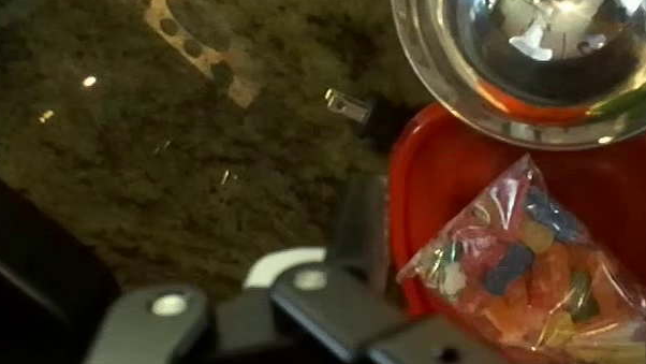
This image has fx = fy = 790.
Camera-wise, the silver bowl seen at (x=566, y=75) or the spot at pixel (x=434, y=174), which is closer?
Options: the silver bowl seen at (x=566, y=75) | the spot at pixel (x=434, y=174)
the silver bowl seen at (x=566, y=75)

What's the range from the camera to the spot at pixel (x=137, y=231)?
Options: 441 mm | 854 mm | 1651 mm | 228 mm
441 mm

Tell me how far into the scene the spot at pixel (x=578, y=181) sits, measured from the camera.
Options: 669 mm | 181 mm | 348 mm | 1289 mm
348 mm

